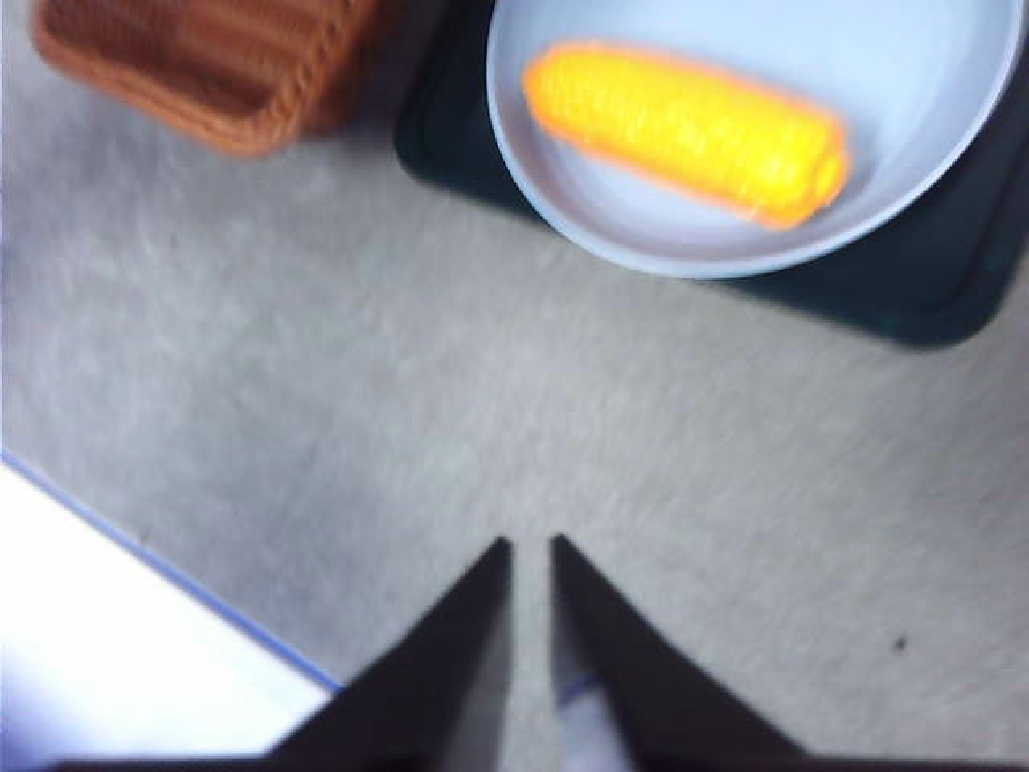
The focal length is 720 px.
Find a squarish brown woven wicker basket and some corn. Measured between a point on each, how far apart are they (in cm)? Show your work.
Squarish brown woven wicker basket: pixel (237, 73), depth ≈ 38.7 cm
Corn: pixel (730, 140), depth ≈ 25.1 cm
Difference across the image ≈ 23.9 cm
Depth difference = 38.7 - 25.1 = 13.6 cm
Distance = √(difference across the image² + depth difference²) = √(23.9² + 13.6²) = 27.5 cm
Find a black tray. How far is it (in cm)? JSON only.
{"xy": [923, 282], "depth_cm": 26.7}
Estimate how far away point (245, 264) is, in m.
0.378
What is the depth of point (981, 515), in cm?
25.4
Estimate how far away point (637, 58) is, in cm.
27.5
